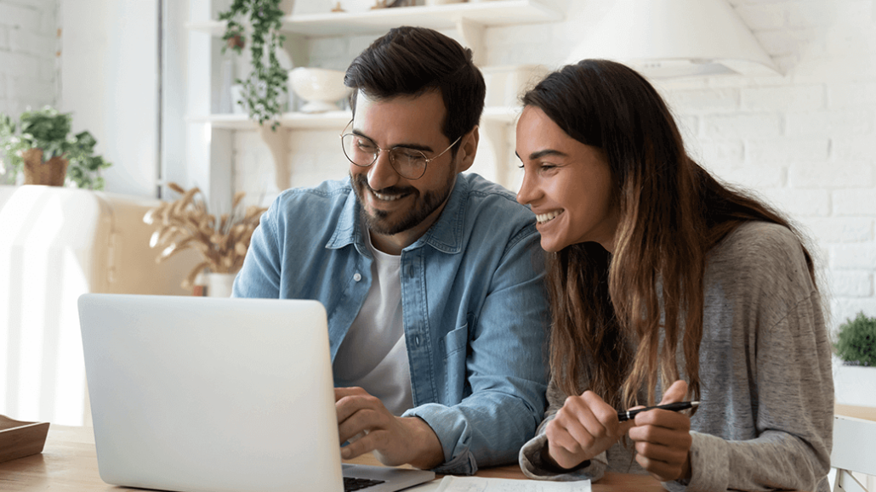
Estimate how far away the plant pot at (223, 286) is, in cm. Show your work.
Endpoints: (207, 275), (236, 275)
True size ~ 9.3 cm
Apparent size = 236 - 207 = 29 px
Focal length ~ 830 px
Distance = focal length * true size / apparent size = 830 * 9.3 / 29 = 266.2 cm
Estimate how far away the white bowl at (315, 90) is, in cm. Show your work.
Endpoints: (291, 88), (349, 88)
True size ~ 18.2 cm
Apparent size = 349 - 291 = 58 px
Distance = focal length * true size / apparent size = 830 * 18.2 / 58 = 260.4 cm
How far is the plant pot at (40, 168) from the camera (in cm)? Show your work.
Endpoints: (23, 164), (68, 164)
True size ~ 13.5 cm
Apparent size = 68 - 23 = 45 px
Distance = focal length * true size / apparent size = 830 * 13.5 / 45 = 249.0 cm
